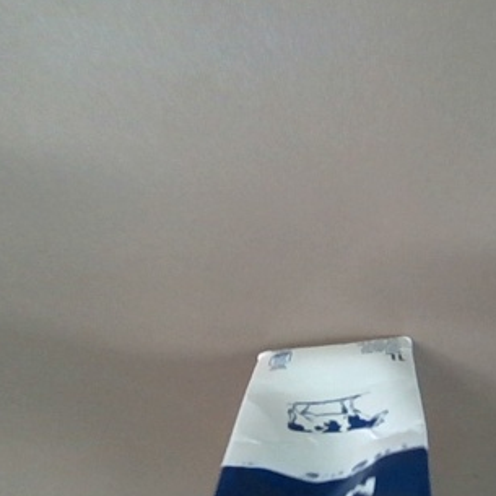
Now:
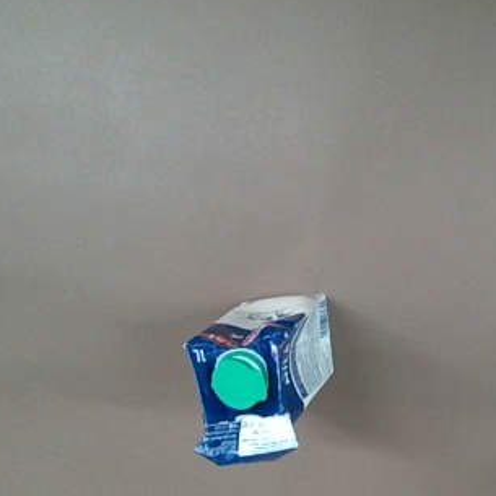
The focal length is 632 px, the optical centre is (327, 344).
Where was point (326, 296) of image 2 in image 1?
[410, 340]
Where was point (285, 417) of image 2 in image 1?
out of view
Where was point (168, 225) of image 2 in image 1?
[124, 218]
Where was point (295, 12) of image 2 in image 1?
out of view
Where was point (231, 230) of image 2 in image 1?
[239, 225]
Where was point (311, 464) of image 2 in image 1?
out of view
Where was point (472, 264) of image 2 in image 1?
out of view
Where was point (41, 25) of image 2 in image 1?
out of view
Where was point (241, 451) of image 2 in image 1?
out of view
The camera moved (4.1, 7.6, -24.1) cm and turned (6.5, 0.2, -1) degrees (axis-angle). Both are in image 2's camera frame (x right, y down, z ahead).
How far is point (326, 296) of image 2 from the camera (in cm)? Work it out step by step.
In image 1: (410, 340)
Lens distortion: small
Corrected for the turn = (410, 340) rotated by (-6.5, -0.2, 1) degrees = (408, 413)
Shift in y = 413 − 296 = 117 px
Pixels from centre = 413 − 344 = 69 px
Depth = (focal length × move down − pixels from centre × move ahead) ÷ shift = (632 × 7.6 − 69 × (-24.1)) ÷ 117 = (4803.2 − (-1662.9)) ÷ 117 = 6466.1 ÷ 117 = 55.3 cm
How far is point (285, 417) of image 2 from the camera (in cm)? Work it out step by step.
In image 1: out of view, so can't triangulate
Estimated depth ≈ 36.3 cm
